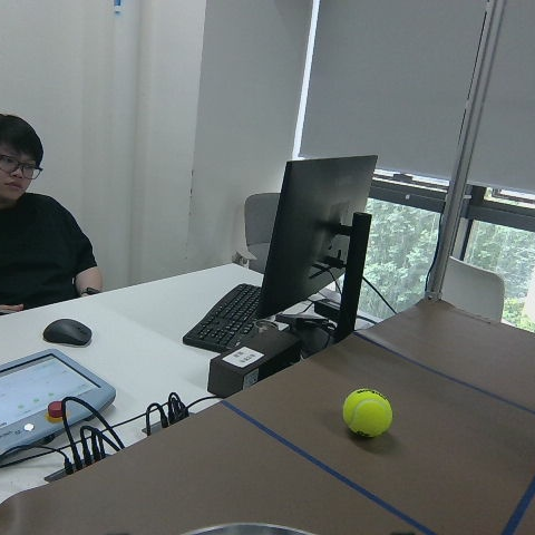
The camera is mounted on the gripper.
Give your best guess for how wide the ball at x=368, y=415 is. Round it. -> The real-world width of the ball at x=368, y=415 is close to 7 cm.
